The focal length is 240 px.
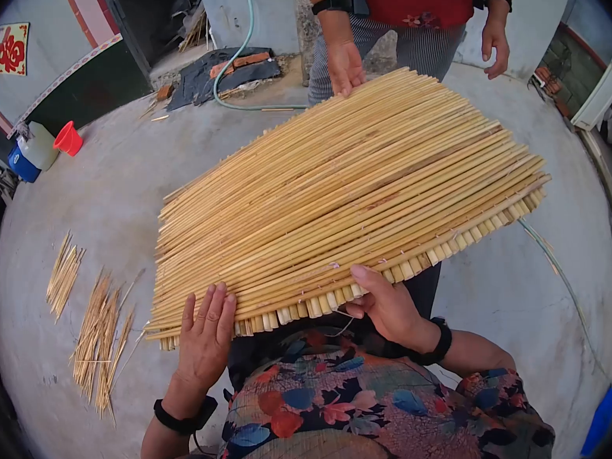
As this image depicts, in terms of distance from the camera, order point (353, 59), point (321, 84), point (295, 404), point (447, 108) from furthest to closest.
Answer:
1. point (321, 84)
2. point (353, 59)
3. point (447, 108)
4. point (295, 404)

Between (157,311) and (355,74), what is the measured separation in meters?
0.644

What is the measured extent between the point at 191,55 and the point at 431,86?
1.873 metres

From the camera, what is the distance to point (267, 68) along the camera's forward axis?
4.077 feet

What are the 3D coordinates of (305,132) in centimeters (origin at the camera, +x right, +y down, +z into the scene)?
(-0.1, -18.3, 42.9)

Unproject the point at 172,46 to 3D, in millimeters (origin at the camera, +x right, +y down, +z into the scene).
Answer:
(-1128, -1549, 1356)

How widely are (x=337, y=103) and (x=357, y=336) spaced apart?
44.8 centimetres

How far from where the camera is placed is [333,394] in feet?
0.710

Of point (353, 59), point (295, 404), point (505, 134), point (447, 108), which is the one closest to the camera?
point (295, 404)

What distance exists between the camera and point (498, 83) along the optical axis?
1169mm

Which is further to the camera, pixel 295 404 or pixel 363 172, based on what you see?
pixel 363 172

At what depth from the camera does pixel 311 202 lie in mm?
337

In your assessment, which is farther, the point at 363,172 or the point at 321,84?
the point at 321,84

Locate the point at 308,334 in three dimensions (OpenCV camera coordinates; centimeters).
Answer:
(0.4, 18.2, 39.0)

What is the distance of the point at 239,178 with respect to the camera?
45.1 centimetres

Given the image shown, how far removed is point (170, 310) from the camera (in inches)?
14.71

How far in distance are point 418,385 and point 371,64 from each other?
4.897ft

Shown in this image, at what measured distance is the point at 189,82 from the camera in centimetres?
132.6

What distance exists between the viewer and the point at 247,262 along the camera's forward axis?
0.340 metres

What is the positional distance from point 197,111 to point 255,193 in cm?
123.6

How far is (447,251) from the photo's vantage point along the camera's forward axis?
22.8cm

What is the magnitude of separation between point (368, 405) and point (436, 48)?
0.753m
